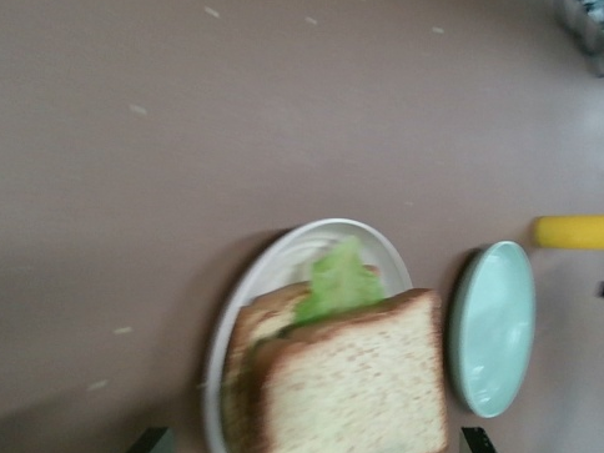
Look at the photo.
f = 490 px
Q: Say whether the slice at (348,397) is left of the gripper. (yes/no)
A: no
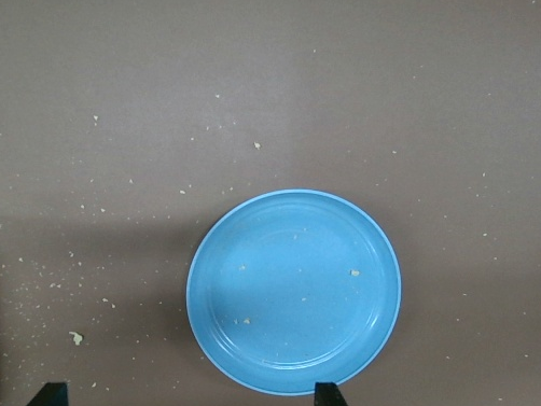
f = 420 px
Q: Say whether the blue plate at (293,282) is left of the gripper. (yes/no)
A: no
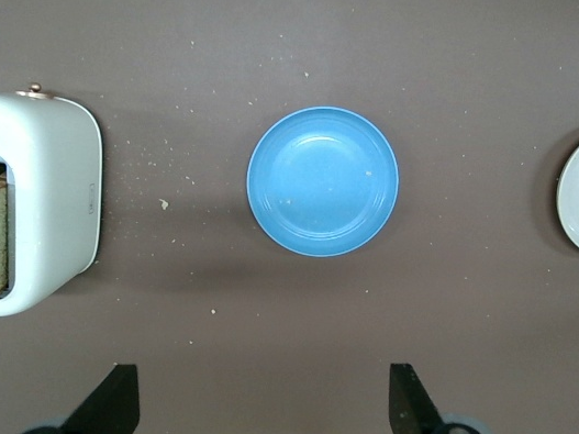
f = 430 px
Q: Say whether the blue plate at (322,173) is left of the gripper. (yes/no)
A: no
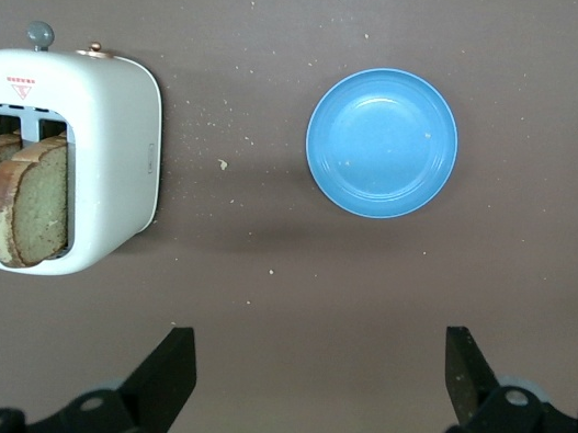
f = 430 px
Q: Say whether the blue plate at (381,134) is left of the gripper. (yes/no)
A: no
